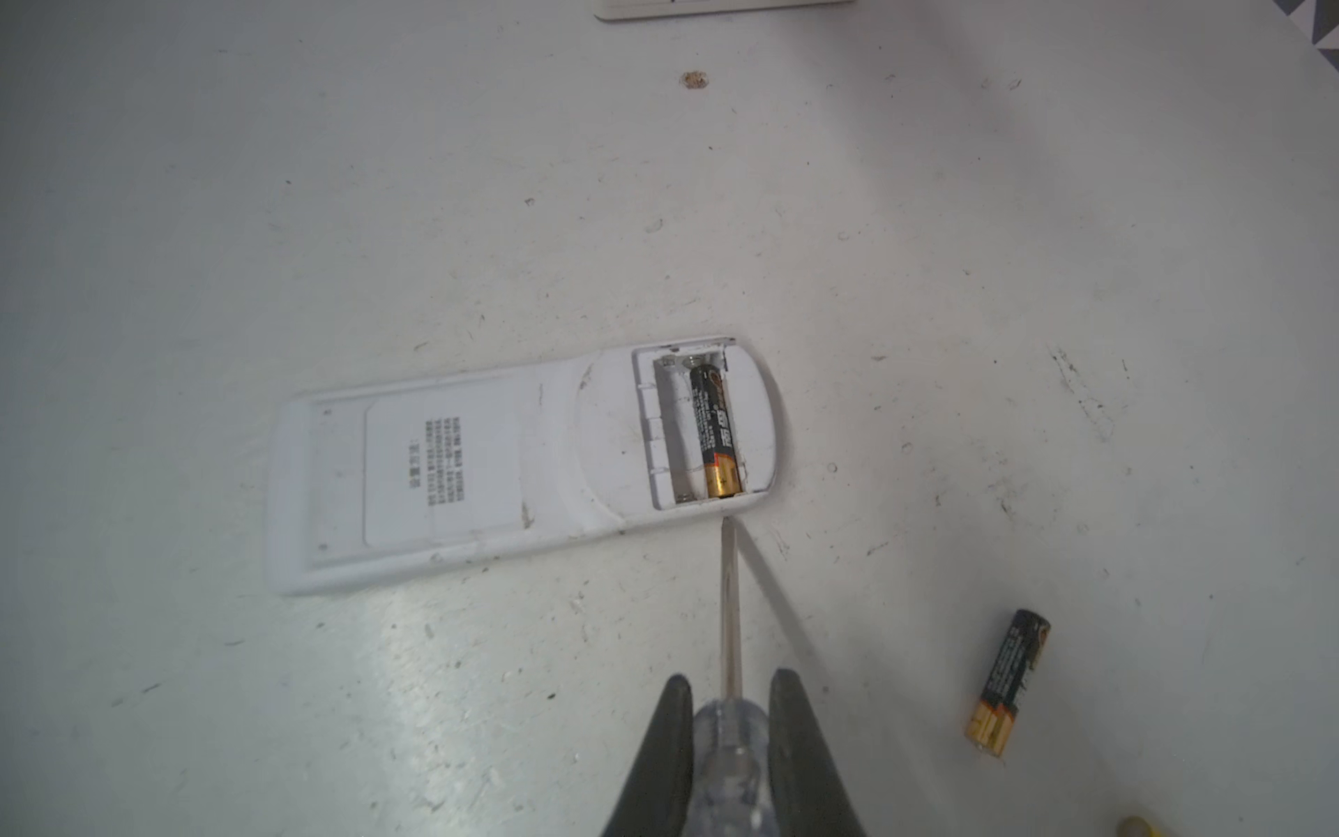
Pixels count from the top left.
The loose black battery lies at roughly fifteen centimetres from the camera.
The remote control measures six centimetres across.
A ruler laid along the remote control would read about sixteen centimetres.
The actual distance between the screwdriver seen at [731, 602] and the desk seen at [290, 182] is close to twenty-one centimetres.
